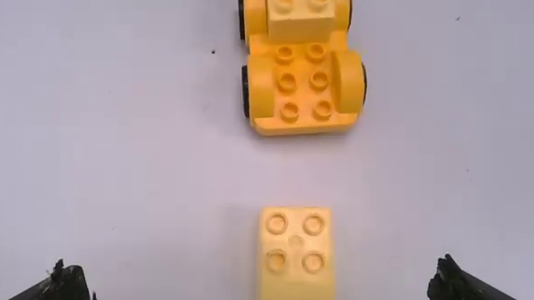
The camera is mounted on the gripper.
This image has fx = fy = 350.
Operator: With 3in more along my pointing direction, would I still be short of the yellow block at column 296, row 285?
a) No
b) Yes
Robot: a
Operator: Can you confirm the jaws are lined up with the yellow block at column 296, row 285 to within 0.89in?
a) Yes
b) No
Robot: b
